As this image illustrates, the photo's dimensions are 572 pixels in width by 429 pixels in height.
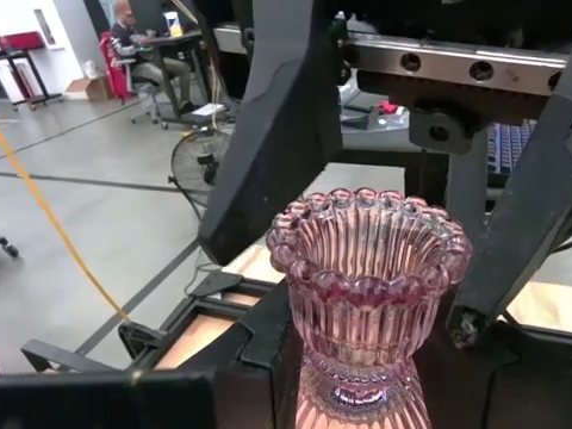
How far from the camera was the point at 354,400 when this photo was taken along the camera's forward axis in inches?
3.41

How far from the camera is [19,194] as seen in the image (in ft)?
12.45

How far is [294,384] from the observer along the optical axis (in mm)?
82

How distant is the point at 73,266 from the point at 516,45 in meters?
2.82

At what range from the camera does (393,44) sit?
0.11m

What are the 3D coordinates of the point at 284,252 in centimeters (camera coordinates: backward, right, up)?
(-7.7, 0.0, -0.8)

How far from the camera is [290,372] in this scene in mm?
76

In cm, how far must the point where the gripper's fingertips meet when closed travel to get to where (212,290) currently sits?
55.4

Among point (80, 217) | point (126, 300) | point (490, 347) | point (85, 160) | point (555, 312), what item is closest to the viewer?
point (490, 347)

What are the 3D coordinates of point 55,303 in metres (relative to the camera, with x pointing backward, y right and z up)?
(-2.203, -1.262, -0.489)

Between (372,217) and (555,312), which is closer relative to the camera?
(372,217)

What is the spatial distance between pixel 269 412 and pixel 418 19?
106 millimetres

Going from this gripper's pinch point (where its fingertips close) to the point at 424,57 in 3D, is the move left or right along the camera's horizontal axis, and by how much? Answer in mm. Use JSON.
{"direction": "right", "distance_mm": 21}

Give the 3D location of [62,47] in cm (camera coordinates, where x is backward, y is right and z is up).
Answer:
(-559.8, -309.4, 232.9)

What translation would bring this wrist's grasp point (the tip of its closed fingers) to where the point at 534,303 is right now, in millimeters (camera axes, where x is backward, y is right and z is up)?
(-397, 326, -103)

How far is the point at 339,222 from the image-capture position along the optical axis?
0.298 ft

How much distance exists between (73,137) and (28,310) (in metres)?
3.60

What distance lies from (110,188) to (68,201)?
348 mm

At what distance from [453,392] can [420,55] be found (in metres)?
0.09

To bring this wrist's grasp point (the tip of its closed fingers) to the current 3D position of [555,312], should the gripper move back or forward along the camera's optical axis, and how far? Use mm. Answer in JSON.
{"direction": "forward", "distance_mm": 376}

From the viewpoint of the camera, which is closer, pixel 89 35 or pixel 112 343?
pixel 112 343

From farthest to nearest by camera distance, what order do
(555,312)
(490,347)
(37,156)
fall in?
(37,156)
(555,312)
(490,347)

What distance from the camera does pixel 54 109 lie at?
19.769 ft

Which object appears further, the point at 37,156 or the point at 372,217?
the point at 37,156

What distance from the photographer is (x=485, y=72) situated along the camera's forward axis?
0.10 meters

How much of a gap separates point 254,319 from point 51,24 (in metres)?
6.69

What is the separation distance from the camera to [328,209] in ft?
0.30
